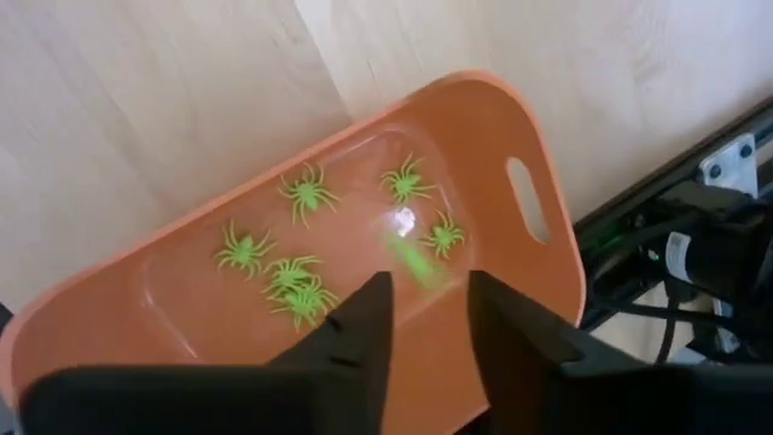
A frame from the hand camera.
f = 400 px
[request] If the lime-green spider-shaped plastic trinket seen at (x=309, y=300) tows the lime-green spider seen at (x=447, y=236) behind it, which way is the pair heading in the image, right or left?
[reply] left
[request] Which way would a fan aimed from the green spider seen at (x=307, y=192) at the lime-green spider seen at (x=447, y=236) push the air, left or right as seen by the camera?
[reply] right
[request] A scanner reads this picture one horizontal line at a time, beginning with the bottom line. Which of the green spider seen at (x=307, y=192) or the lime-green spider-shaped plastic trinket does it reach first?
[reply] the lime-green spider-shaped plastic trinket
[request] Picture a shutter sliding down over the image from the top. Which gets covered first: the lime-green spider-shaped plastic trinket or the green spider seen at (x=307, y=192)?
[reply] the green spider
